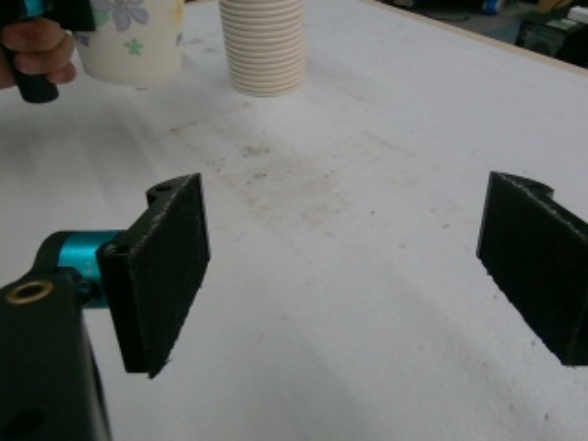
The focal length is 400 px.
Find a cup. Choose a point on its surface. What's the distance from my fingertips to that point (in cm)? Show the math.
Where the fingertips would meet: at (343, 250), depth ≈ 11.2 cm
Cup: at (133, 50), depth ≈ 20.0 cm
Forward = object depth - fingertip depth = 20.0 - 11.2 = 8.8 cm
Right of the fingertips ≈ -9.9 cm
Down from the fingertips ≈ -9.4 cm
Distance = √(forward² + right² + down²) = √(8.8² + (-9.9)² + (-9.4)²) = 16.2 cm
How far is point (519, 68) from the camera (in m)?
0.400
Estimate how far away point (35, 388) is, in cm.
4.7
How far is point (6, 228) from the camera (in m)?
0.241
